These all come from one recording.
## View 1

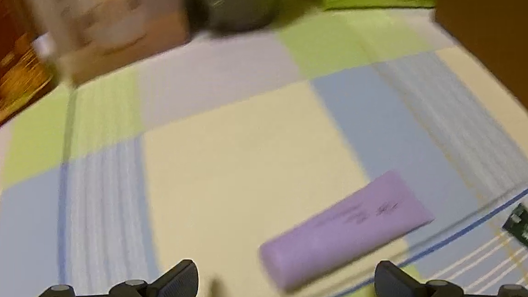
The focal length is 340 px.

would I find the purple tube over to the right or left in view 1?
right

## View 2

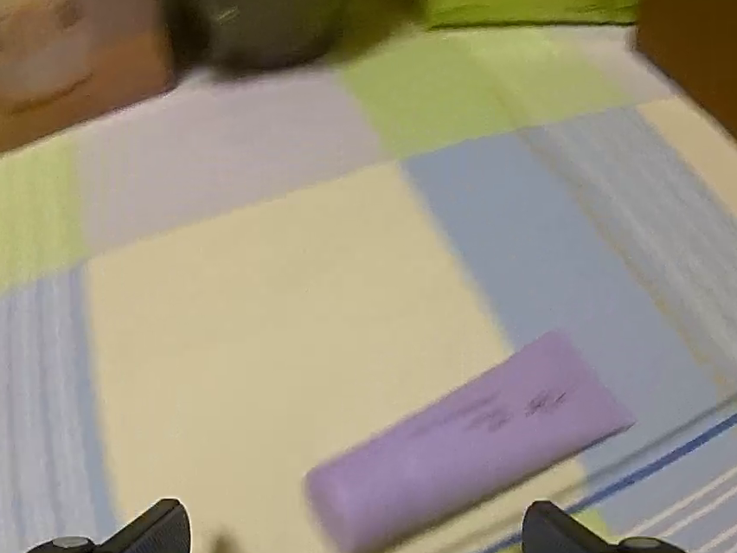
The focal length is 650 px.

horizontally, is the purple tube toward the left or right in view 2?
right

